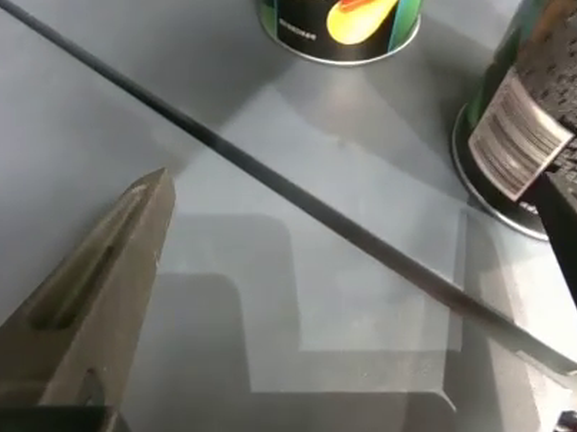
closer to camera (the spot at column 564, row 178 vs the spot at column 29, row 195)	The spot at column 564, row 178.
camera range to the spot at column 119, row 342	9 centimeters.
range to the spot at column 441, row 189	16 centimeters.
